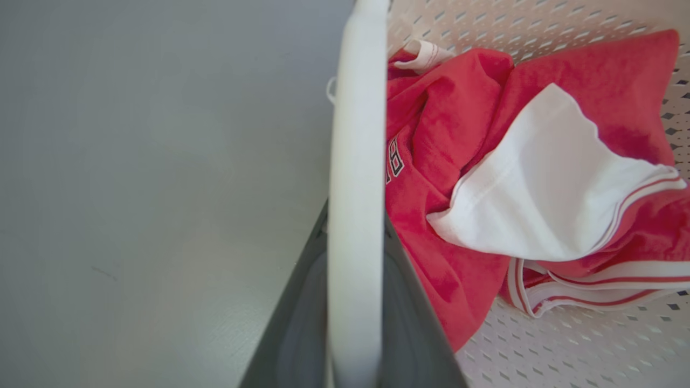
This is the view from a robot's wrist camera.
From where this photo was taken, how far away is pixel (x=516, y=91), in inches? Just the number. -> 5.8
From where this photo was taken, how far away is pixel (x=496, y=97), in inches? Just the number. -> 6.0
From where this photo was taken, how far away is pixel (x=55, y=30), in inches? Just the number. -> 6.8
